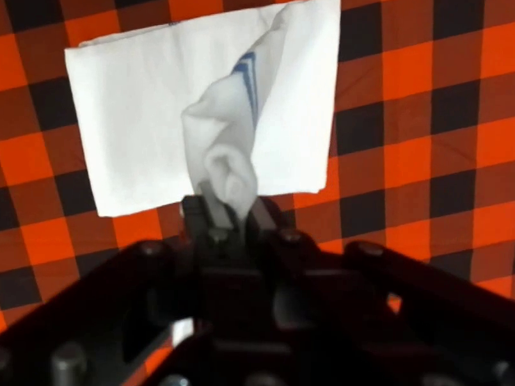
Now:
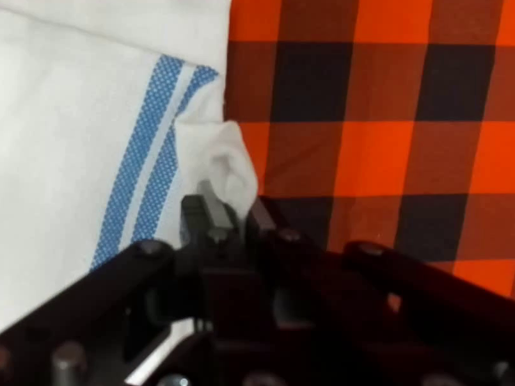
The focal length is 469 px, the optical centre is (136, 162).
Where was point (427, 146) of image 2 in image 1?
[444, 55]
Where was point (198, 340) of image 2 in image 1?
on the gripper
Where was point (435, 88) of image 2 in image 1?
[444, 16]
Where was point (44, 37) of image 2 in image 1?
[191, 50]
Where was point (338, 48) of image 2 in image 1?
[371, 7]
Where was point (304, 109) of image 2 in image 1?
[354, 51]
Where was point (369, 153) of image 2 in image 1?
[403, 68]
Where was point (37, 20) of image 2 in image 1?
[185, 41]
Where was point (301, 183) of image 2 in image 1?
[359, 97]
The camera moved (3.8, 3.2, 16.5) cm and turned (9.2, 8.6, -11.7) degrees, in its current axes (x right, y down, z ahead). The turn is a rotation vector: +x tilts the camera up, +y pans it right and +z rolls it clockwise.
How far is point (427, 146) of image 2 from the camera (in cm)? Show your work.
In image 1: (444, 55)
Lens distortion: small
With the camera's turn undone = (444, 55) rotated by (-9.2, -8.6, 11.7) degrees = (355, 189)
Parallax in x = 355 − 427 = -72 px
Pixels from centre = 355 − 136 = 219 px
Depth = (focal length × move right − pixels from centre × move ahead) / parallax = (469 × 3.8 − 219 × 16.5) / (-72) = (1782.2 − 3613.5) / (-72) = -1831.3 / (-72) = 25.4 cm
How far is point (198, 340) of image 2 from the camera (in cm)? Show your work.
In image 1: it moves with the camera, so can't triangulate
Depth ≈ 9.5 cm
